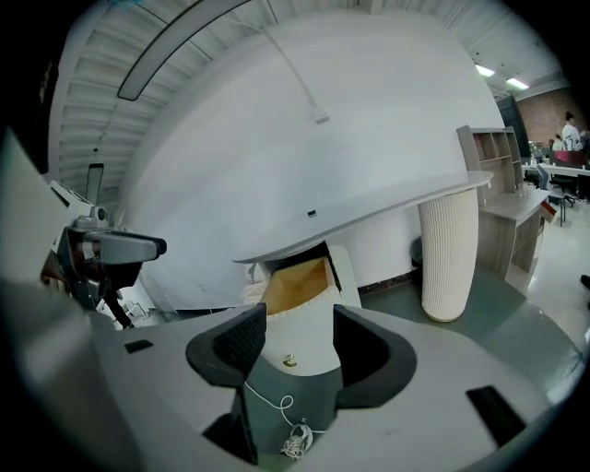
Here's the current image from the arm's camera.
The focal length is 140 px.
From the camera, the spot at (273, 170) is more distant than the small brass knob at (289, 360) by 0.651 meters.
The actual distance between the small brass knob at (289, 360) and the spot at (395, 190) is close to 0.731 meters.
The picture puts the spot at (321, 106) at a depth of 0.684 meters.
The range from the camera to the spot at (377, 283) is 0.954 meters.
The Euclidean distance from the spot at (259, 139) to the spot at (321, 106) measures 0.461 meters.
